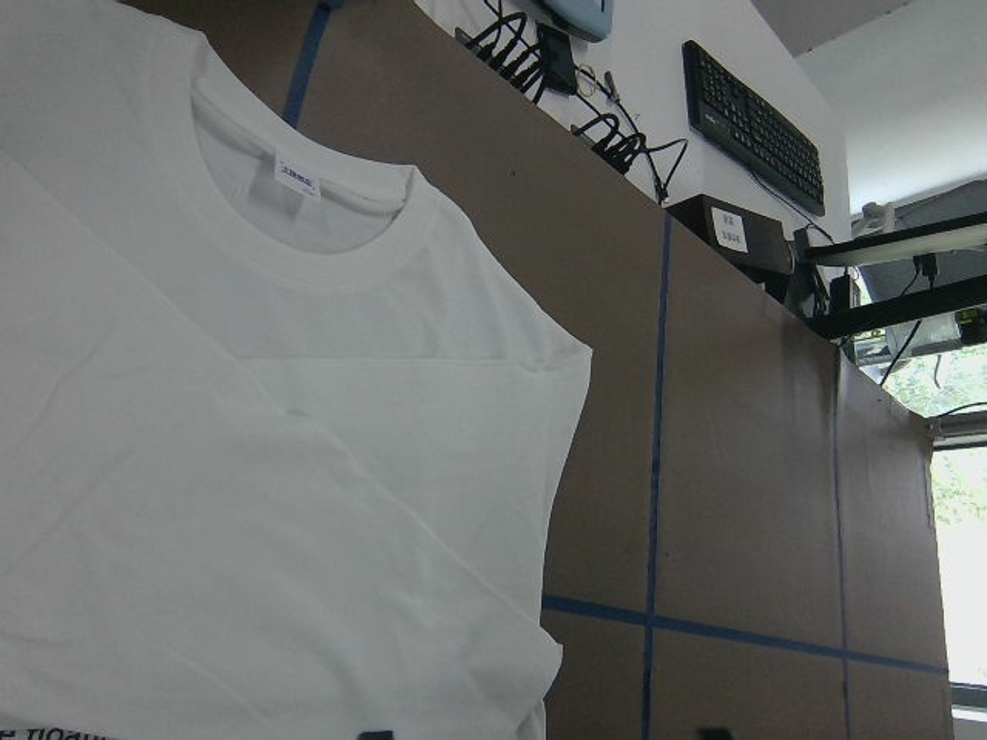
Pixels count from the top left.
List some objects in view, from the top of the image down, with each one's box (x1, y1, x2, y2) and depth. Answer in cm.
white t-shirt: [0, 0, 589, 618]; 45.2 cm
black power adapter: [537, 23, 577, 96]; 80.9 cm
black keyboard: [683, 40, 825, 216]; 108.8 cm
black cable bundle: [571, 113, 645, 174]; 80.1 cm
white t-shirt: [0, 153, 560, 740]; 34.9 cm
black box: [666, 194, 794, 279]; 96.8 cm

